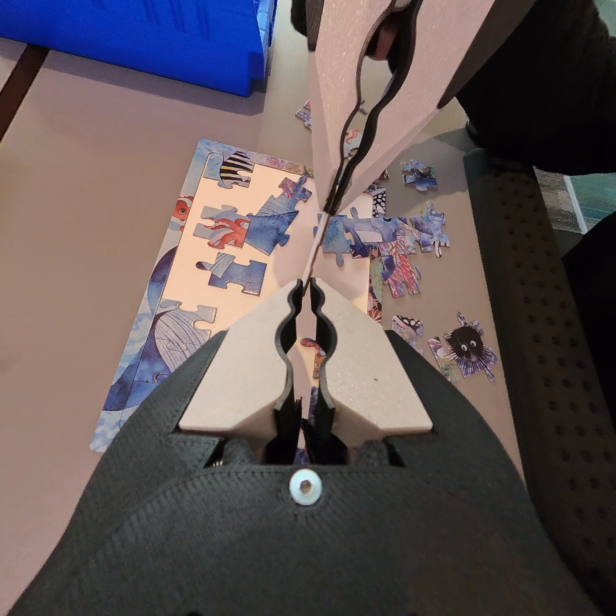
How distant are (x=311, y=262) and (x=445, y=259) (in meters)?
0.200

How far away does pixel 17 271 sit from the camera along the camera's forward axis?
0.673ft

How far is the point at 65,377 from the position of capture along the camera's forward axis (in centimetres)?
19.1

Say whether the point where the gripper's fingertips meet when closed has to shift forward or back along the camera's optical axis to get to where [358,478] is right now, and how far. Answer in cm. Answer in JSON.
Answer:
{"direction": "back", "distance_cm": 10.1}

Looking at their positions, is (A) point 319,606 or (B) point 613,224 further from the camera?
(B) point 613,224

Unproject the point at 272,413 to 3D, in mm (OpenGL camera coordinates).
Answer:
(-9, -28, -68)

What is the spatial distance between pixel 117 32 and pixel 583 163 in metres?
0.533

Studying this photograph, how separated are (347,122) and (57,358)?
25.1 cm

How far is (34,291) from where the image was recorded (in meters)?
0.204

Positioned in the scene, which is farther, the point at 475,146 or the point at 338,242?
the point at 475,146

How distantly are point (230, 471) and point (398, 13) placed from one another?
198 mm

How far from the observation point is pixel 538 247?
12.01 inches

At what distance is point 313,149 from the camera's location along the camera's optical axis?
0.419 ft

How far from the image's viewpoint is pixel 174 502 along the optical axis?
0.047 meters

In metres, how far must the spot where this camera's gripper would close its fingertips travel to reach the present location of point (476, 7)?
0.127

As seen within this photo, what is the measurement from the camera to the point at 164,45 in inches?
10.28

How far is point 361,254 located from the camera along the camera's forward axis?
273 mm

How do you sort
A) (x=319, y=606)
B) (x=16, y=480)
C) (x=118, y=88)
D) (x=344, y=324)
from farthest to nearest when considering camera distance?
1. (x=118, y=88)
2. (x=16, y=480)
3. (x=344, y=324)
4. (x=319, y=606)

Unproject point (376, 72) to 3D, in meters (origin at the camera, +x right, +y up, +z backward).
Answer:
(0.099, 0.342, -0.375)

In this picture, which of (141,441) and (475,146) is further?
(475,146)

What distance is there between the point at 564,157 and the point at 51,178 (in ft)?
1.799

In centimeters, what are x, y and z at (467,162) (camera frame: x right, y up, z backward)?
(21.5, 19.6, -34.8)

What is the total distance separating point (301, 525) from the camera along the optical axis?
0.145ft

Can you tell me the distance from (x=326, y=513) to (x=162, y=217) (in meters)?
0.272

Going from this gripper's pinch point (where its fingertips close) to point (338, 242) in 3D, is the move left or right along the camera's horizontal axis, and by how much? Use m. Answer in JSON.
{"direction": "right", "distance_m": 0.033}

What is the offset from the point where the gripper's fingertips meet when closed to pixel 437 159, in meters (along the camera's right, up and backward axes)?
(0.173, 0.183, -0.194)

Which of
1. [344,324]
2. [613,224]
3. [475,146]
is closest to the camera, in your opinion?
[344,324]
